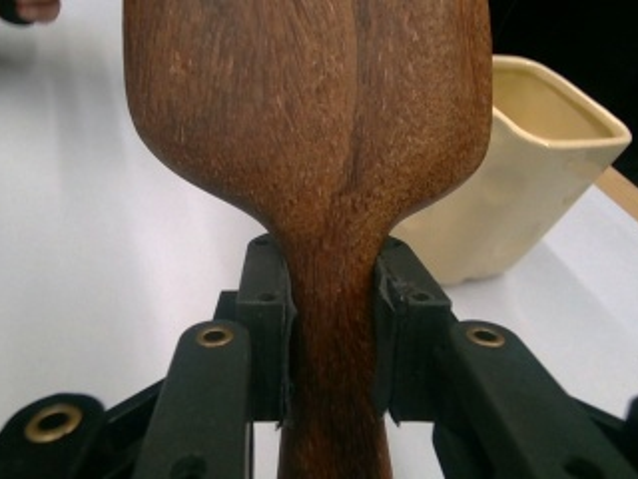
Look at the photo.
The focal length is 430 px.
distant one of the spot at column 2, row 200, the spot at column 381, row 306	The spot at column 2, row 200.
closer one (the spot at column 497, row 296, the spot at column 393, row 192)	The spot at column 393, row 192.
measured depth of the spot at column 601, row 216	379 mm.
distance camera to the spot at column 605, row 112	232 mm.
